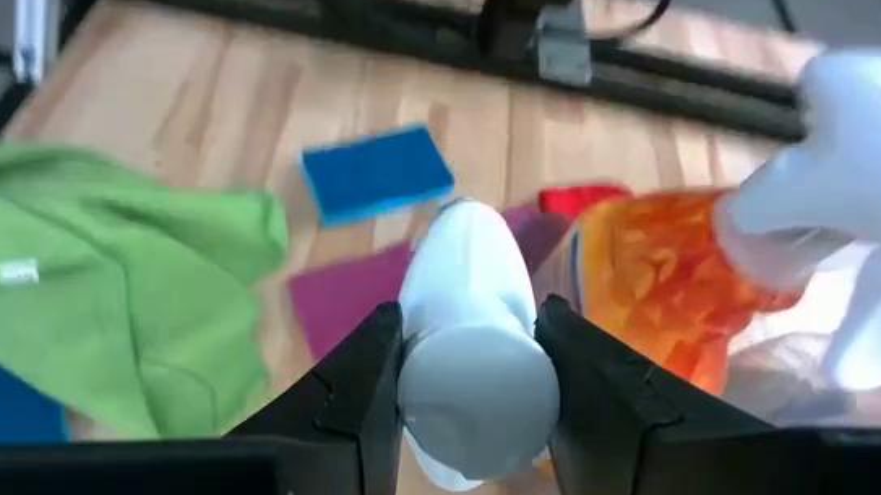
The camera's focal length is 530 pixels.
Input: Which fits the blank to make this true, closer to or farther from: 'the white bottle located at column 477, row 372 is ___ the camera than the blue sponge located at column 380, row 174'?
[1] farther from
[2] closer to
Output: [2]
Input: Which statement about distance from the camera is false: the white bottle located at column 477, row 372 is nearer or the blue sponge is nearer?
[1] the white bottle is nearer
[2] the blue sponge is nearer
Output: [2]
